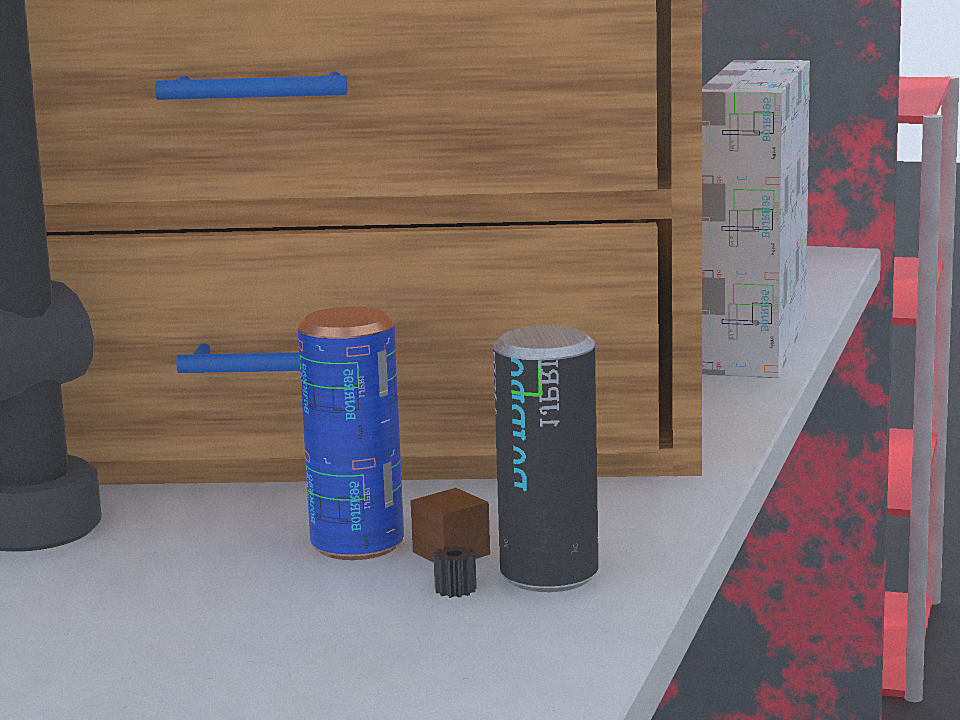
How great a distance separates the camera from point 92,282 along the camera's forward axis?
117.6 centimetres

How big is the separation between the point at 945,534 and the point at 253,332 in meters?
1.893

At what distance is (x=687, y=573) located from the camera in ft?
3.467

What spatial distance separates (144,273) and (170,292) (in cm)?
1.9

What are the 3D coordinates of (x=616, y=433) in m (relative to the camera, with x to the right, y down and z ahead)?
(0.083, 0.045, 1.188)

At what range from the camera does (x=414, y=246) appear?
116.1cm

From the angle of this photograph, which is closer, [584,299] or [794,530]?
[584,299]

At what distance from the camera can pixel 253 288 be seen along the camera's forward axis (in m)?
1.172

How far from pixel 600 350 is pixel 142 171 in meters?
0.291

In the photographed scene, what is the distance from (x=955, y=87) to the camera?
2433mm

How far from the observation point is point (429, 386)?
3.887 feet

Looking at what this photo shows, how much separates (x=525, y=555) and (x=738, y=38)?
2.799ft

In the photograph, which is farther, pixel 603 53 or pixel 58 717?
pixel 603 53

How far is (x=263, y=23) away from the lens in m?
1.128

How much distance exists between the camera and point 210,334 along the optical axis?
3.876 feet

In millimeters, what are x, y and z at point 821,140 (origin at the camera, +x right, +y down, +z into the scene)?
(307, -197, 1762)

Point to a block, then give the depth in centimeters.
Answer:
(450, 523), 107.0 centimeters
